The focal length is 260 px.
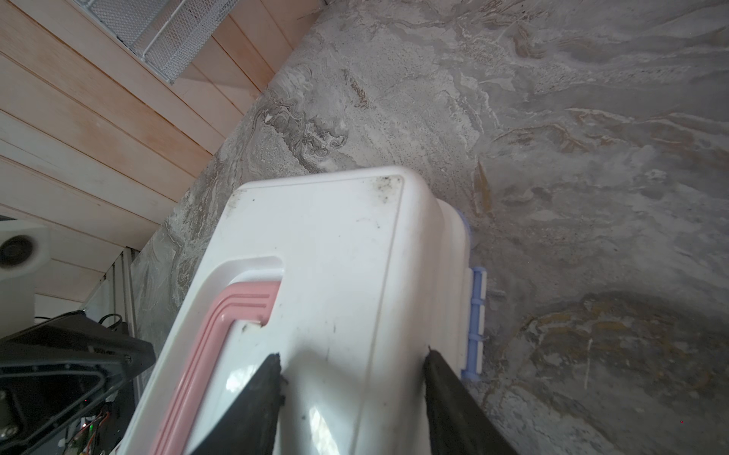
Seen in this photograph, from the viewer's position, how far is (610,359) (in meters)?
0.14

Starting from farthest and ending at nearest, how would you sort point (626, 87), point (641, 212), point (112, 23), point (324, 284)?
point (112, 23)
point (626, 87)
point (641, 212)
point (324, 284)

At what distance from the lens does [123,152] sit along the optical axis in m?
0.52

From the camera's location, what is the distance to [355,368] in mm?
82

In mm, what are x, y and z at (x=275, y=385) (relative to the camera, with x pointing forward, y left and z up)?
(84, 23, -50)

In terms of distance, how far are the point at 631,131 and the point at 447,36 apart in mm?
228

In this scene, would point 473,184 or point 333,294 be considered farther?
point 473,184

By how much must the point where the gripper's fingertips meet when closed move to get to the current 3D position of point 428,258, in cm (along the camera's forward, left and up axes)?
(0.2, -3.2, 3.8)

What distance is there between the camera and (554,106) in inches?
8.49

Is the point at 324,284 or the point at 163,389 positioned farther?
the point at 163,389

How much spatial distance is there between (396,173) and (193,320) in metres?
0.13

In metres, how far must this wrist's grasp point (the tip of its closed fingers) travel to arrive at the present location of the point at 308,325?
0.02

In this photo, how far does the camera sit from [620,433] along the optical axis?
0.13 m

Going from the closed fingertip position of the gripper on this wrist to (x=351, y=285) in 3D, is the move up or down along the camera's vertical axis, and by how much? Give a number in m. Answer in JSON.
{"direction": "up", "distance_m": 0.029}

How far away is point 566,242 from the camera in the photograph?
173mm

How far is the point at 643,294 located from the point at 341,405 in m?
0.18

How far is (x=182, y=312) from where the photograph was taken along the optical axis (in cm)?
14.4

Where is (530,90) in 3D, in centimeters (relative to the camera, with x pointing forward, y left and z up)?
(23.3, -16.9, 11.5)

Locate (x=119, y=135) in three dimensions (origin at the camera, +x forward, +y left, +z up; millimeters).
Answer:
(503, 450, 163)

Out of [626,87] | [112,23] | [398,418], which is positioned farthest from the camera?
[112,23]

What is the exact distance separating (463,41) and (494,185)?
0.20 metres

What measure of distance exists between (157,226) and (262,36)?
48.7 centimetres

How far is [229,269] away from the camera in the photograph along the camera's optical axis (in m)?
0.14

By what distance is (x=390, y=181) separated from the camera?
10.6 centimetres

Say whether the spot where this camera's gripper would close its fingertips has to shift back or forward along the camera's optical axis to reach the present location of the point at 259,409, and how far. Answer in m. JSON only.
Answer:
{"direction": "back", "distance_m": 0.024}

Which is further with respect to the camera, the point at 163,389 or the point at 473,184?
the point at 473,184

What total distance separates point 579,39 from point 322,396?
1.101 feet
